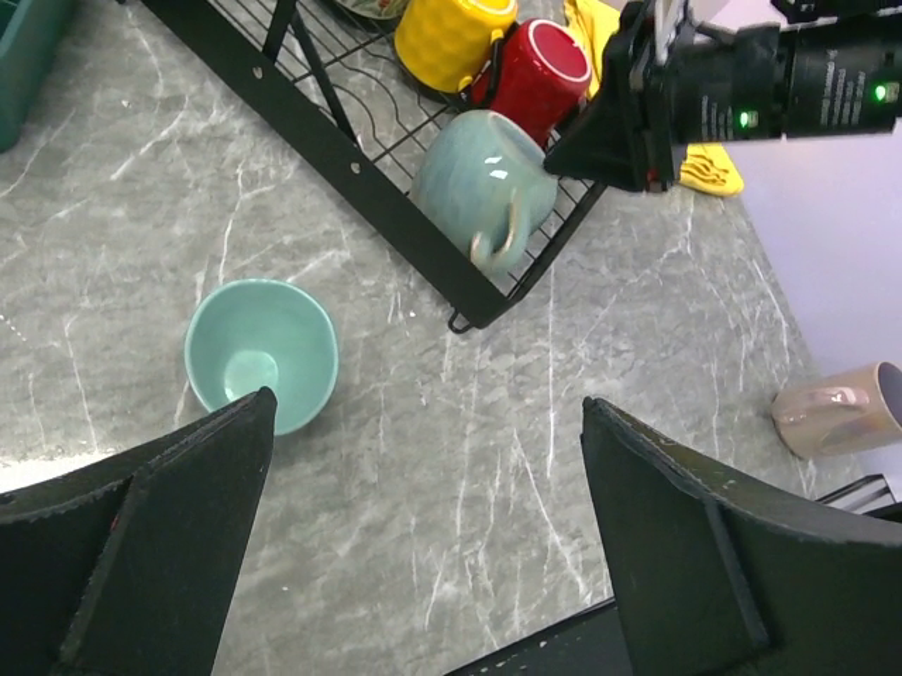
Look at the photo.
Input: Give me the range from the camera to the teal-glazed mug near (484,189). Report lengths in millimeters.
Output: 397
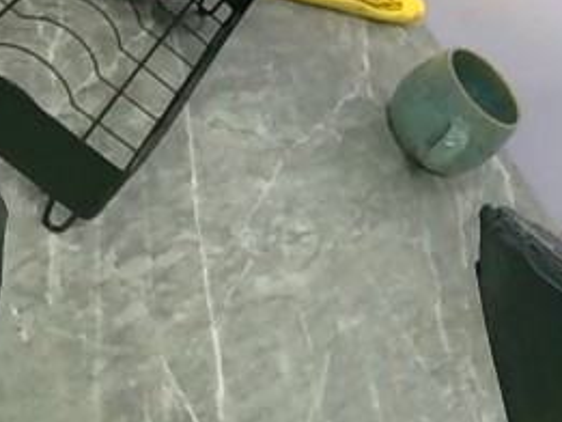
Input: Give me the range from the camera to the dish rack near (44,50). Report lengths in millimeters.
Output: 567
